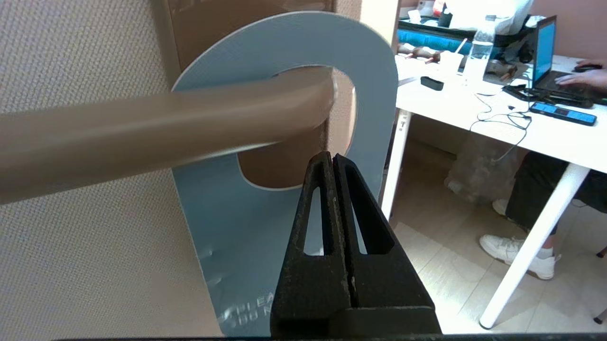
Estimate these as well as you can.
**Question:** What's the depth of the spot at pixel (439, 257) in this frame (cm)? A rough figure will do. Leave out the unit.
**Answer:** 136

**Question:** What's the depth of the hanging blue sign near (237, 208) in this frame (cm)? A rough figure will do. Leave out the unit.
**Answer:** 13

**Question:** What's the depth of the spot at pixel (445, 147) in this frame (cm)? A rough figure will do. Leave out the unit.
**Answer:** 211

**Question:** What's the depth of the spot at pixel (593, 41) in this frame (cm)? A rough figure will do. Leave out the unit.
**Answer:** 144

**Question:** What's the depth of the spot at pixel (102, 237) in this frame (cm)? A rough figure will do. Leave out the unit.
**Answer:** 15

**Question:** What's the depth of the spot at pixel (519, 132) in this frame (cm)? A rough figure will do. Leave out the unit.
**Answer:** 76

